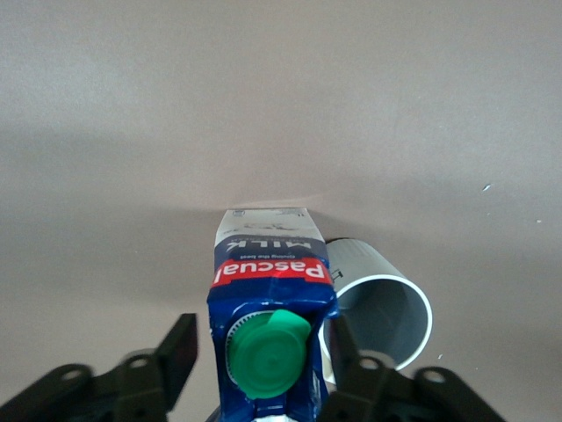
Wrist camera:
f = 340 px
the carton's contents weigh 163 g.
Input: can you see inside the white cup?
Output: yes, its open end is facing the camera.
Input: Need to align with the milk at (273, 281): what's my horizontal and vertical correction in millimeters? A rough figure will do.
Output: right by 6 millimetres / up by 33 millimetres
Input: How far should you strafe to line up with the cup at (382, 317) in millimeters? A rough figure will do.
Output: right by 95 millimetres
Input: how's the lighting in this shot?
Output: it's fairly soft and a bit dim, with faint shadows on the surface.
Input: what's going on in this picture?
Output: a black two-fingered gripper is reaching toward a blue and white pascual milk carton with a green cap, next to a white cup lying on its side on a plain light surface.
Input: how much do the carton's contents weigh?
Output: they weigh 163 g.
